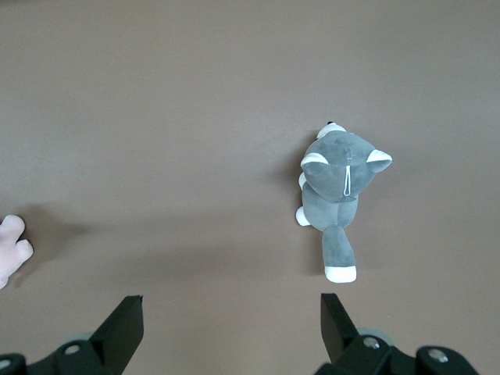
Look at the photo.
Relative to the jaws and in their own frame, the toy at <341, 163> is 15 cm right, 6 cm up and 30 cm forward.
